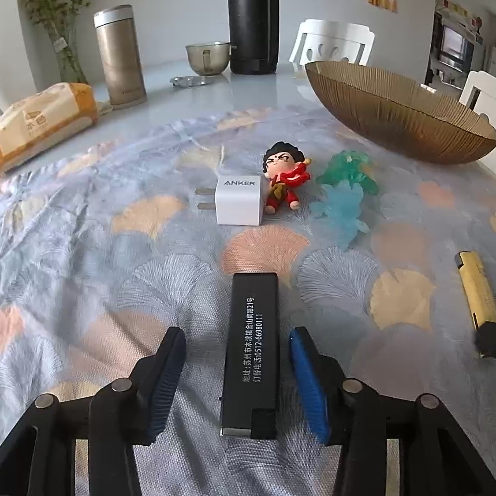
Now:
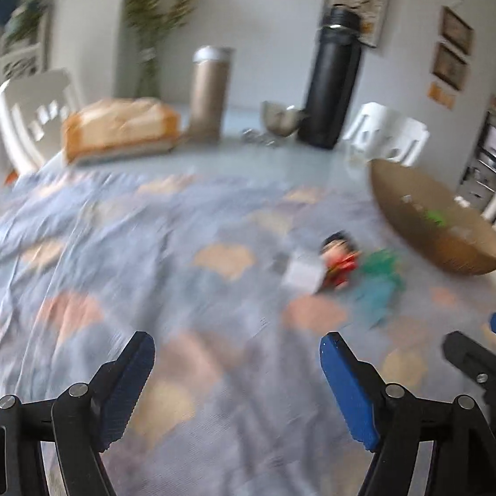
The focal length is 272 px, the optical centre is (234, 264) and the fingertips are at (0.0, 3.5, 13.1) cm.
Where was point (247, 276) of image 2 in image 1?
[173, 225]
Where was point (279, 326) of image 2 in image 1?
[217, 276]
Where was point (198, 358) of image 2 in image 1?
[119, 343]
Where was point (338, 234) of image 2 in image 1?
[275, 146]
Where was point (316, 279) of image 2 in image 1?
[258, 205]
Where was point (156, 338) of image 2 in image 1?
[75, 330]
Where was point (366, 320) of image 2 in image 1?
[338, 240]
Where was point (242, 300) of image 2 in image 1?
[169, 255]
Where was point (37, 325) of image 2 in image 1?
out of view
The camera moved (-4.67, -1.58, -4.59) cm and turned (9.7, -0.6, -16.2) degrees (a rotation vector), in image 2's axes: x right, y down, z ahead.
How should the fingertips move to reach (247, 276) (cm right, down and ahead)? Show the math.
Same point in image 1: (173, 225)
Lens distortion: small
With the camera's turn undone = (173, 225) rotated by (-9.7, 0.6, 16.2) degrees = (183, 256)
Disparity in x = 183 - 247 = -64 px
Pixels from centre = 183 - 234 = -51 px
Depth = (focal length · move right - pixels from centre · move ahead) / disparity = (272 · (-4.67) - (-51) · (-4.59)) / (-64) = (-1270.24 - 234.09) / (-64) = -1504.33 / (-64) = 23.5 cm
Right of the camera = (x - centre x) · depth / focal length = (247 - 234) · 23.5 / 272 = 1.1 cm
Down from the camera = (y - centre y) · depth / focal length = (276 - 264) · 23.5 / 272 = 1.0 cm
Offset = (right, down, depth) - fingertips = (1.1, 1.0, 23.5) - (0.0, 3.5, 13.1) = (1.1, -2.5, 10.4) cm
Between the fingers? no
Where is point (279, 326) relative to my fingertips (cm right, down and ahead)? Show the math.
Same point in image 1: (217, 276)
Lens distortion: small
With the camera's turn undone = (217, 276) rotated by (-9.7, 0.6, 16.2) degrees = (210, 317)
Disparity in x = 210 - 279 = -69 px
Pixels from centre = 210 - 234 = -24 px
Depth = (focal length · move right - pixels from centre · move ahead) / disparity = (272 · (-4.67) - (-24) · (-4.59)) / (-69) = (-1270.24 - 110.16) / (-69) = -1380.4 / (-69) = 20.0 cm
Right of the camera ≈ 3.4 cm
Down from the camera ≈ 4.7 cm
Offset = (right, down, depth) - fingertips = (3.4, 4.7, 20.0) - (0.0, 3.5, 13.1) = (3.4, 1.2, 6.9) cm
Between the fingers? no
